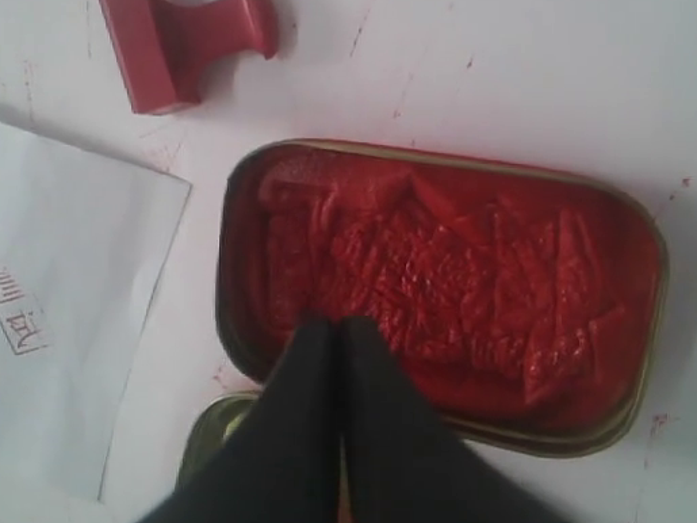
**Estimate depth: pixel [478, 3]. Give it in cm.**
20.2 cm

**the depth at pixel [636, 404]? Give it in cm.**
19.6 cm

**As seen in the photo, which lies farther from the camera: pixel [165, 157] or pixel [635, 6]?**
pixel [165, 157]

